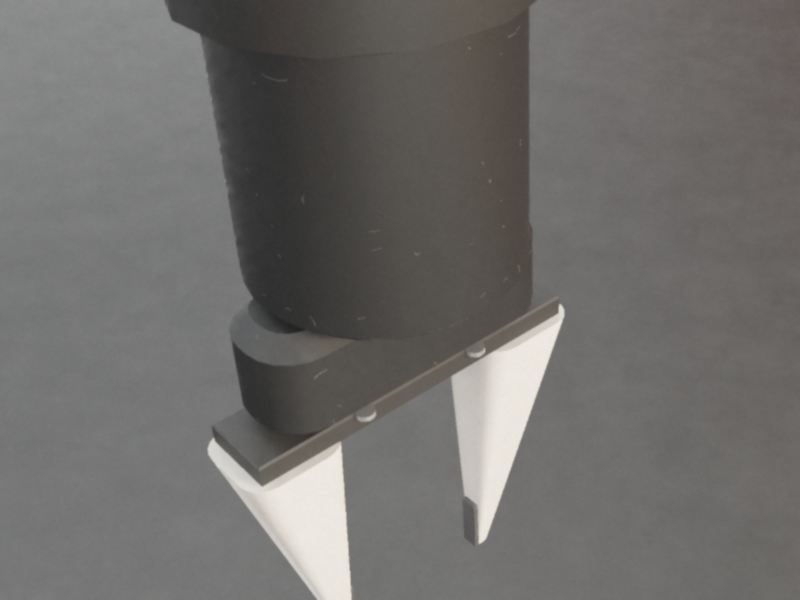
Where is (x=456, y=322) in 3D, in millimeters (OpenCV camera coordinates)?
(12, 5, 264)

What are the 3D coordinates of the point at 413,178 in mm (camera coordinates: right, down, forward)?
(3, -23, 240)

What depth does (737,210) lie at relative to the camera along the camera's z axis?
1.316m

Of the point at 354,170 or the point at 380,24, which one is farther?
the point at 354,170

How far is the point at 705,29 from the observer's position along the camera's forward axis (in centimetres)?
179.5

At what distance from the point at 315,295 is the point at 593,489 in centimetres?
70.7

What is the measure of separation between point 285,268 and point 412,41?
6.2 centimetres

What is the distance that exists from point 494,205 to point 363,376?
0.053 metres

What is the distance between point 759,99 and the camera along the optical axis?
5.162 ft

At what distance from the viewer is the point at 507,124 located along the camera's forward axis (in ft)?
0.815

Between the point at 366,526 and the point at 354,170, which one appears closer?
the point at 354,170

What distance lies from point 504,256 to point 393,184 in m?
0.037

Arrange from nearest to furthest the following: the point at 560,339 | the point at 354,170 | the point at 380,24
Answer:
the point at 380,24 → the point at 354,170 → the point at 560,339

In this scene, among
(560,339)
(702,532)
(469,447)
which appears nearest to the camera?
(469,447)

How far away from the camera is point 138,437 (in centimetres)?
98.7

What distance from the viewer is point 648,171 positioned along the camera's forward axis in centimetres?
139.7

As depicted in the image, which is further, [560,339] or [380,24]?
[560,339]

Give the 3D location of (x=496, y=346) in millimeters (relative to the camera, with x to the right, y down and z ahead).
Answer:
(24, 12, 316)

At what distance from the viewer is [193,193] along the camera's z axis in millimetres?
1352

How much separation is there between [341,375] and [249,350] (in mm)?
21

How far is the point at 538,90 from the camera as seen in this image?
1600 mm

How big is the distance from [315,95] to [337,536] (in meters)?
0.126

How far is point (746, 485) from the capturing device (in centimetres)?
93.7
